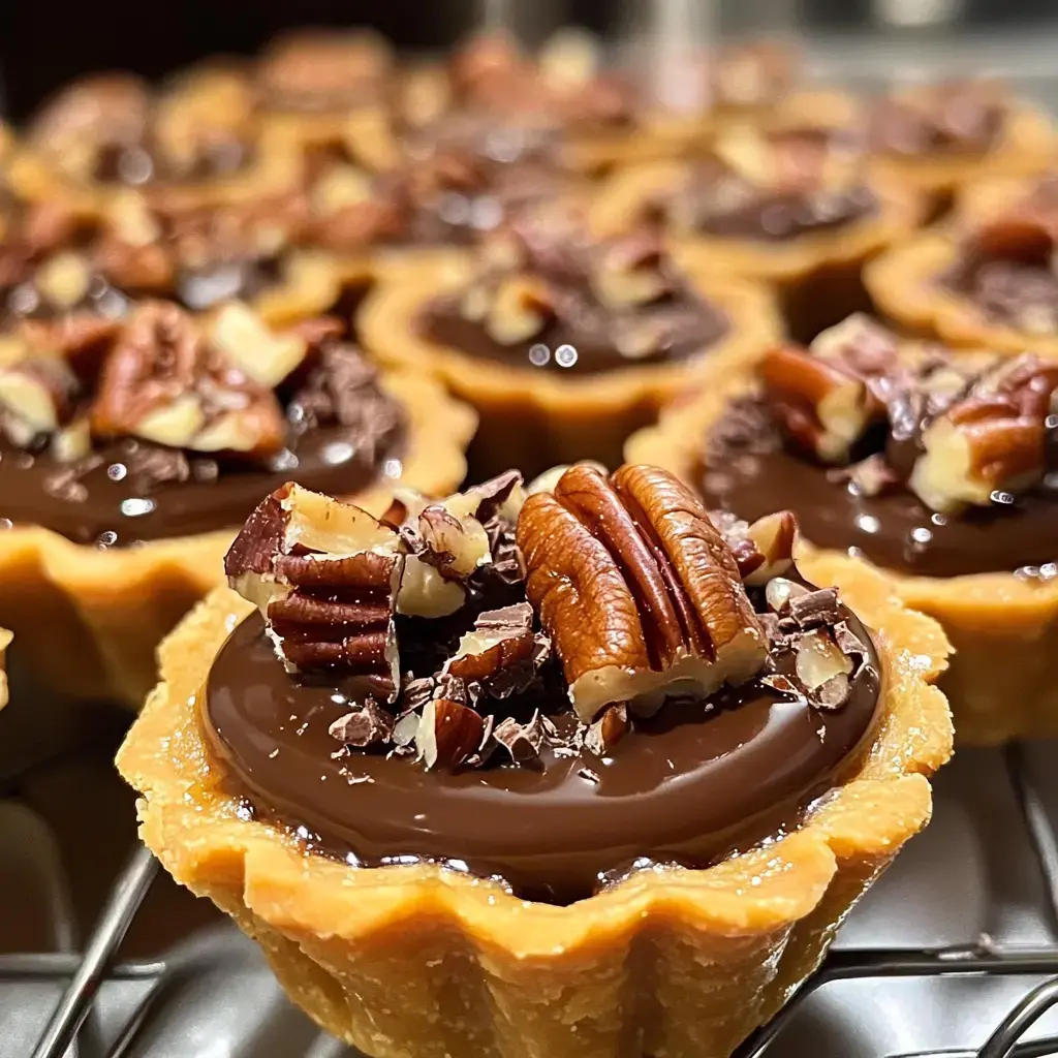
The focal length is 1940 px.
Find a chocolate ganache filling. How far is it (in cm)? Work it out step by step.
Location: (534, 721)
Edges: (207, 711), (868, 727)
Size in the image = √((868 − 207)² + (727 − 711)²) = 661 px
Actual size ≈ 5.3 cm
Depth = focal length × actual size ÷ size in the image = 1940 × 5.3 ÷ 661 = 15.6 cm
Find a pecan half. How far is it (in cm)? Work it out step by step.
Location: (635, 589)
Edges: (556, 486), (714, 689)
Size in the image = √((714 − 556)² + (689 − 486)²) = 257 px
Actual size ≈ 2.1 cm
Depth = focal length × actual size ÷ size in the image = 1940 × 2.1 ÷ 257 = 15.9 cm
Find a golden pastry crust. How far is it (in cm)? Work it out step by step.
Location: (547, 396)
Edges: (363, 342), (763, 351)
Size in the image = √((763 − 363)² + (351 − 342)²) = 400 px
Actual size ≈ 5.1 cm
Depth = focal length × actual size ÷ size in the image = 1940 × 5.1 ÷ 400 = 24.7 cm
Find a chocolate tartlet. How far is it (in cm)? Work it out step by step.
Location: (566, 337)
Edges: (366, 343), (776, 327)
Size in the image = √((776 − 366)² + (343 − 327)²) = 410 px
Actual size ≈ 5.3 cm
Depth = focal length × actual size ÷ size in the image = 1940 × 5.3 ÷ 410 = 25.1 cm
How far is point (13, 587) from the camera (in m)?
0.207
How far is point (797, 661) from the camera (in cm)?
16.2
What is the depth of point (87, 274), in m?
0.266
